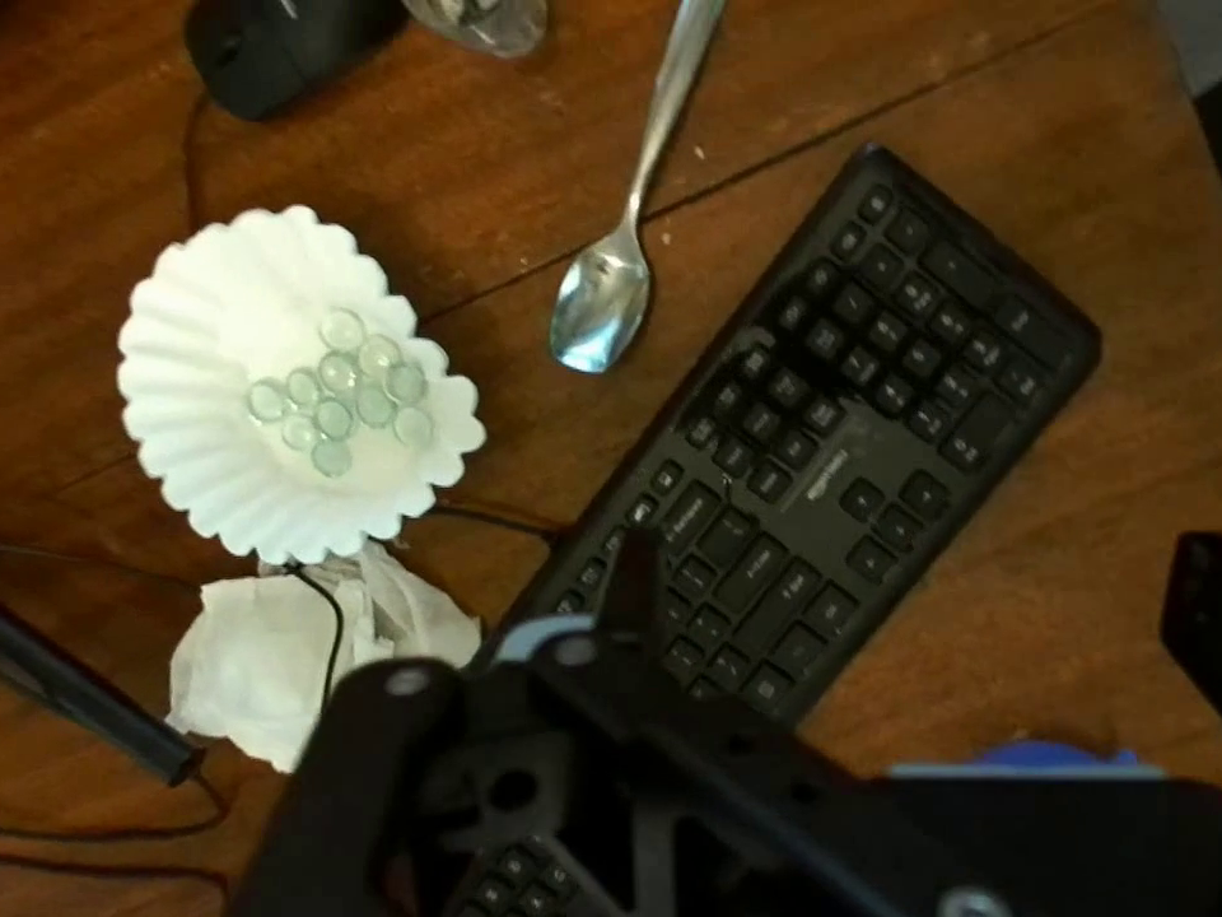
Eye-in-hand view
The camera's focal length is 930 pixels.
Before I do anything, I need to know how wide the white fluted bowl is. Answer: 5.3 inches
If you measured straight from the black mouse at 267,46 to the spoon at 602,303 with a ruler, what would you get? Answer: 7.1 inches
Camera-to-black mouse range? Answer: 15.8 inches
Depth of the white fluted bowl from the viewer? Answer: 16.4 inches
